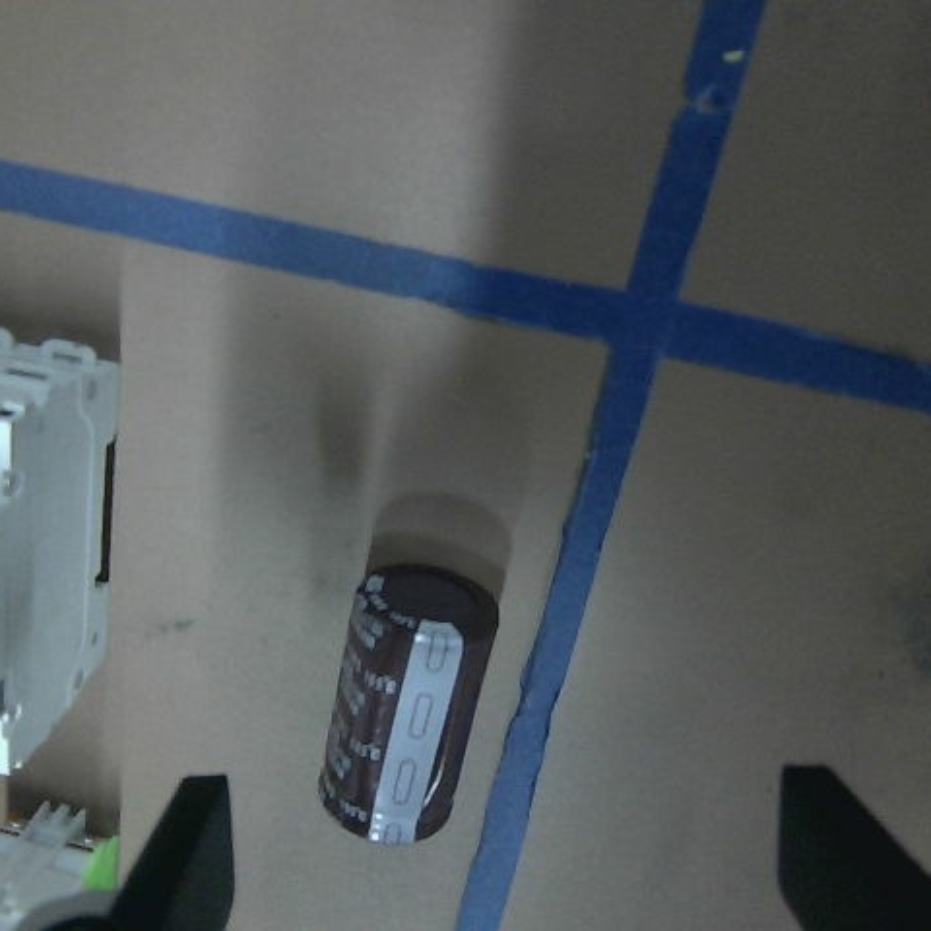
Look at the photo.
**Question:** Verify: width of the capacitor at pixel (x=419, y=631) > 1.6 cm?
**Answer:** Yes

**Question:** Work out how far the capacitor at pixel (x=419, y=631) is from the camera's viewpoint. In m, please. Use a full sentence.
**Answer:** From where the picture was taken, the capacitor at pixel (x=419, y=631) is about 0.171 m away.

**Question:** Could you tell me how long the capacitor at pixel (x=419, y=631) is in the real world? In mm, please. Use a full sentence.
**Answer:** The real-world length of the capacitor at pixel (x=419, y=631) comes to approximately 57 mm.

